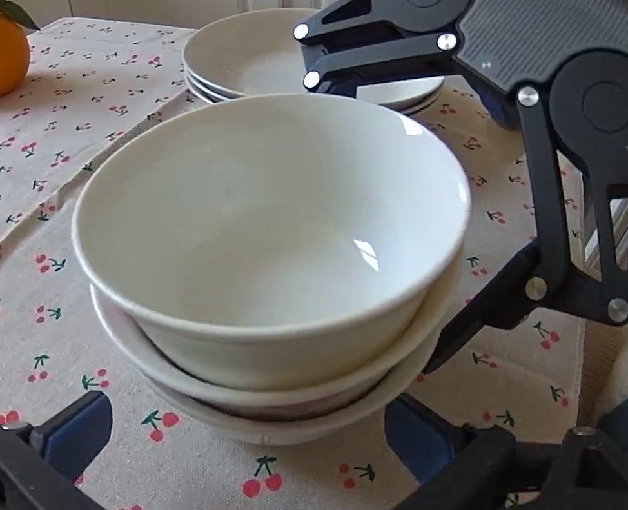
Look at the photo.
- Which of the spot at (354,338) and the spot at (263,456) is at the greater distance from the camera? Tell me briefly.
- The spot at (263,456), I'd say.
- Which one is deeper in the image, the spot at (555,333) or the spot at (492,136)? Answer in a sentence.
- It would be the spot at (492,136).
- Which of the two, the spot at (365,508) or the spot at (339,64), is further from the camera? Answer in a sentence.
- The spot at (339,64) is the more distant one.
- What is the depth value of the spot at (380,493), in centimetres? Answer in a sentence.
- The spot at (380,493) sits about 16.1 cm away.
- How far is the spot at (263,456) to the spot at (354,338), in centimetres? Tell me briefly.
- Somewhere around 9.5 cm.
